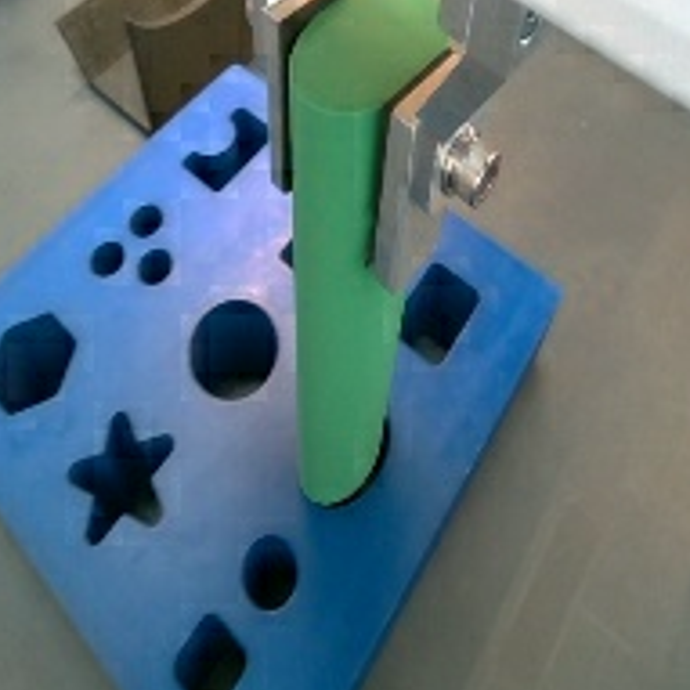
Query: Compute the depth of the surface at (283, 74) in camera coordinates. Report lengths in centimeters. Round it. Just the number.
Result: 13
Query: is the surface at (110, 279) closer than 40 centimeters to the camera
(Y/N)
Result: Y.
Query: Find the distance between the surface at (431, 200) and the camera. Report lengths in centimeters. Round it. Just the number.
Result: 12
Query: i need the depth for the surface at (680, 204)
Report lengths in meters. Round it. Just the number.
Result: 0.38
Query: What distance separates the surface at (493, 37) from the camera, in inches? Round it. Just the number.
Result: 4
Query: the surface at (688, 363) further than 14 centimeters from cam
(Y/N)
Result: Y.
